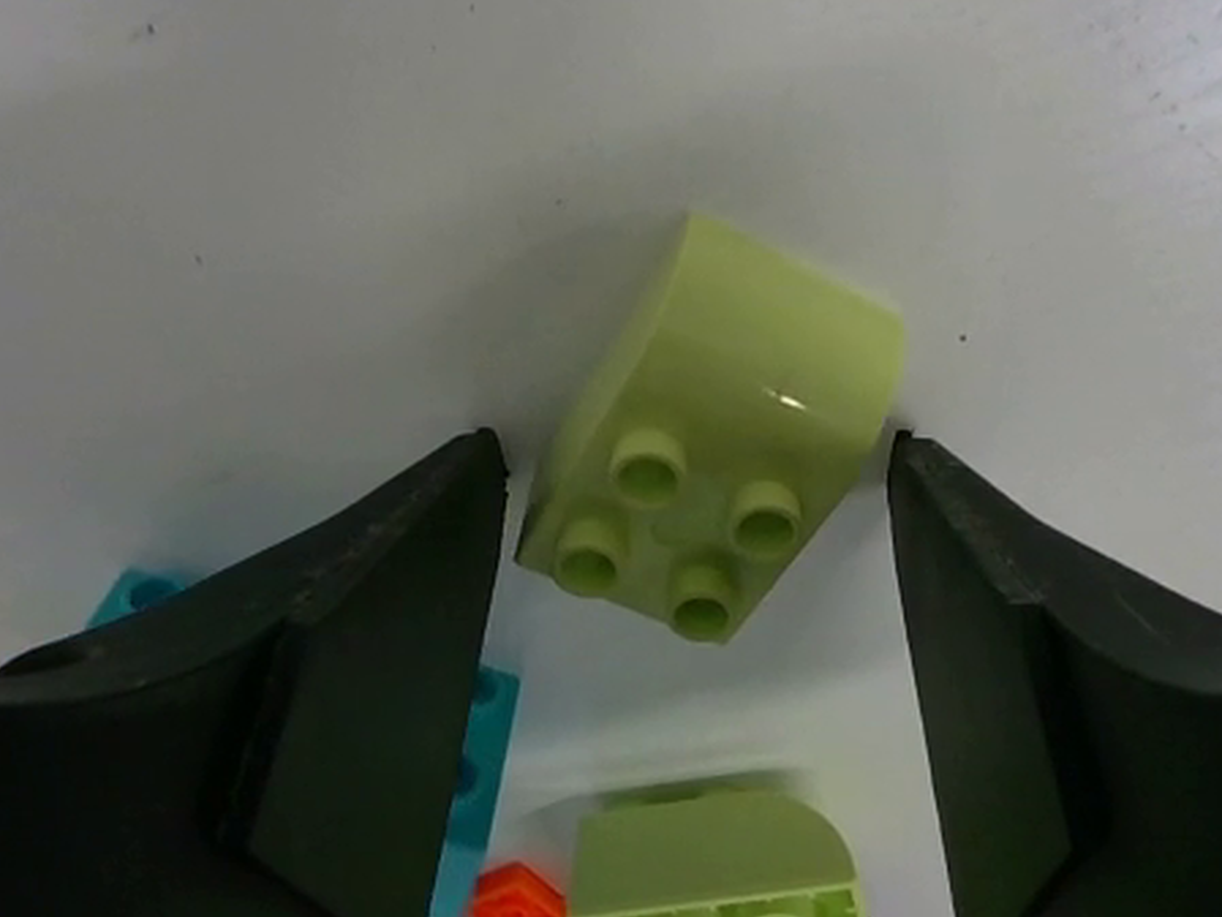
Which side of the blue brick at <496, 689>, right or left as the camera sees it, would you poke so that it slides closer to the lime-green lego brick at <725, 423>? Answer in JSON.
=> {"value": "left"}
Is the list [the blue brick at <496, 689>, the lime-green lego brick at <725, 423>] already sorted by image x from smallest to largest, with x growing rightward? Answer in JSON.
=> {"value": "yes"}
